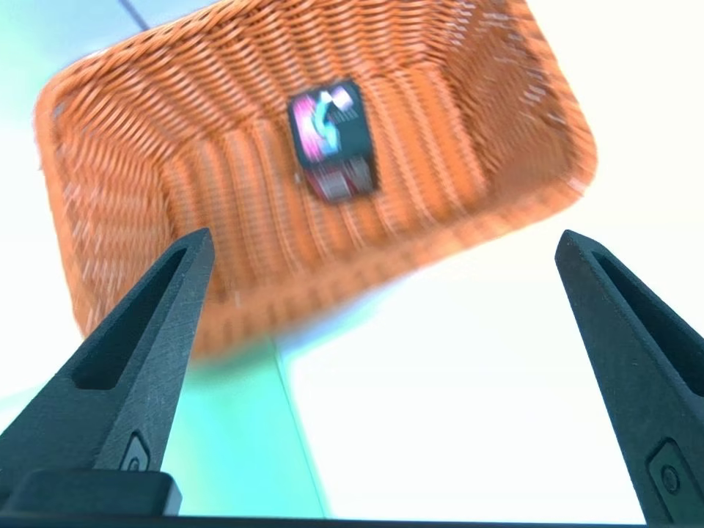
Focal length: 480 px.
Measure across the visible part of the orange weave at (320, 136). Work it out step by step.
True size ≈ 30.1 cm
Edge pixels: (59, 244), (546, 43)
Size in the image = √((546 - 59)² + (244 - 43)²) = 527 px
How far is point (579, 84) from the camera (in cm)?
34.8
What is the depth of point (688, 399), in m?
0.071
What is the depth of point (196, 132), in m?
0.369
